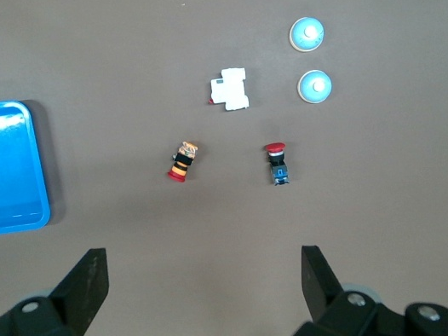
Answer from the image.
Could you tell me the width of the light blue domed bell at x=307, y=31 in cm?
6.1 cm
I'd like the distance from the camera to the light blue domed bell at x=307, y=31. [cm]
60.8 cm
